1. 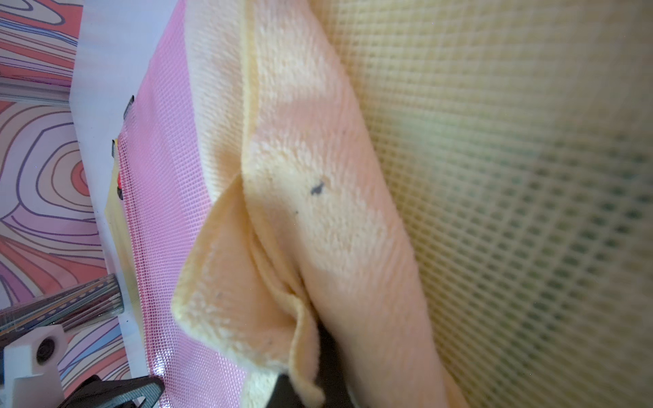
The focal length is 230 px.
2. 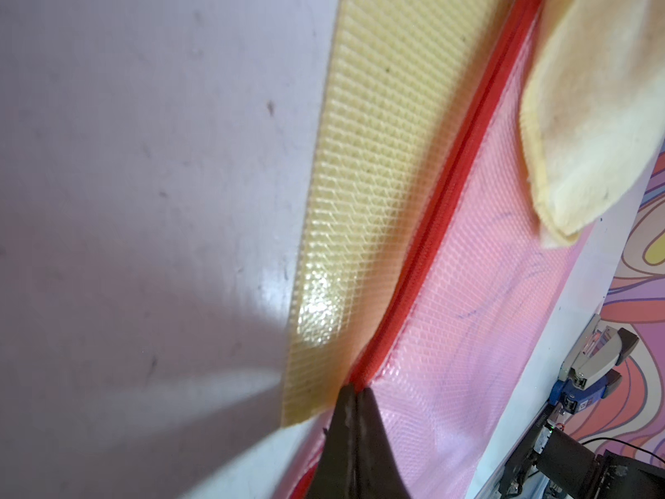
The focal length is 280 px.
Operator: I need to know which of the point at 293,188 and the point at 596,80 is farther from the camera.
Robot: the point at 596,80
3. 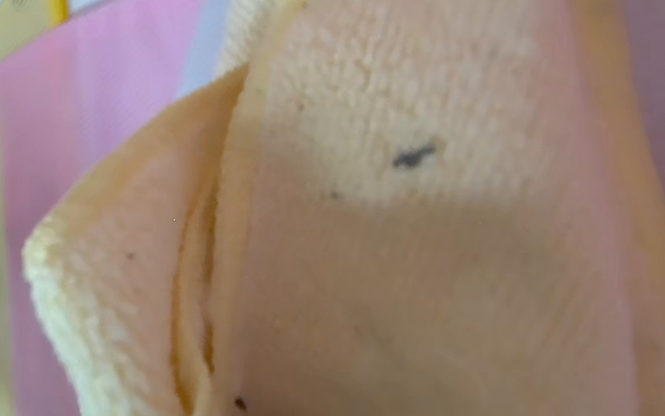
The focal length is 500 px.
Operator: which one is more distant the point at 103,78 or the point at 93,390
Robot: the point at 103,78
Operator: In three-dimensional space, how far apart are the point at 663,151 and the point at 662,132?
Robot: 0.1 inches
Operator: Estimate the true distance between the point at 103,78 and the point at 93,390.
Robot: 6.3 inches
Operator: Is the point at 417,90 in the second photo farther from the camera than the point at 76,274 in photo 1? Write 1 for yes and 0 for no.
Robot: 0
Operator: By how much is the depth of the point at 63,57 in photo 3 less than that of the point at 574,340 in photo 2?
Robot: 7.2 inches
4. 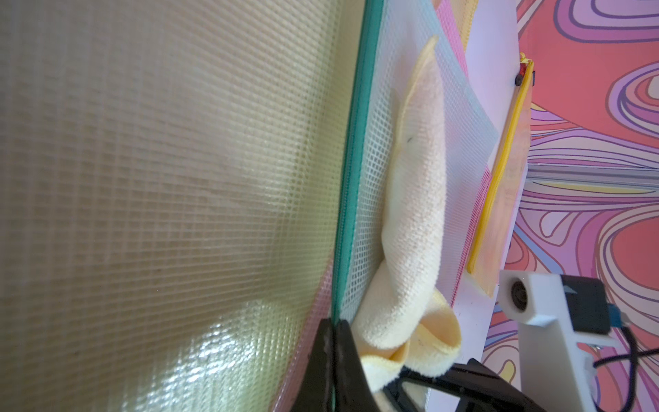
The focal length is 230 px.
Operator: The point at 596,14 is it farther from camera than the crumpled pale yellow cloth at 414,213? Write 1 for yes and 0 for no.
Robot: 1
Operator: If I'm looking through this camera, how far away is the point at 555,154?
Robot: 22.9 inches
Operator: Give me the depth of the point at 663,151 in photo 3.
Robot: 3.7 inches
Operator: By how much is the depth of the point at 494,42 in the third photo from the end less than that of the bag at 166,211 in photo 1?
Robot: 4.4 inches
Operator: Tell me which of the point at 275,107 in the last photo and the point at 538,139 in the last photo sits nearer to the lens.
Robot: the point at 275,107 in the last photo
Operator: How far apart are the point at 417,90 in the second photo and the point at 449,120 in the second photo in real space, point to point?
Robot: 0.6 inches
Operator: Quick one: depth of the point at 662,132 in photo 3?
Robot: 3.7 inches
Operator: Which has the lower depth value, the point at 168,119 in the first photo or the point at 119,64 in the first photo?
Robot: the point at 168,119 in the first photo
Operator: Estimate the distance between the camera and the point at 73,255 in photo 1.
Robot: 21.1 inches
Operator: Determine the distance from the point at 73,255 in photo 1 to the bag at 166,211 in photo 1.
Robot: 22.9 inches
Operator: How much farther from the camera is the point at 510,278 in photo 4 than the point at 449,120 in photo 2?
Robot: 3.4 inches
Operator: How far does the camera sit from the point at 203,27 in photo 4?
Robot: 2.6 inches
